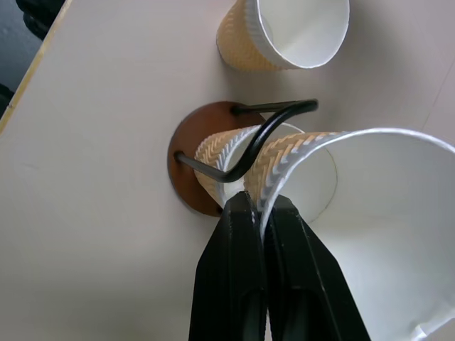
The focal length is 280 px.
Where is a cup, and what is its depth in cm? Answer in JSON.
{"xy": [264, 35], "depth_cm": 18.0}
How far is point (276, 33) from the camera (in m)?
0.257
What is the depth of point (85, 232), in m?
0.235
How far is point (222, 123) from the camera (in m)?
0.265
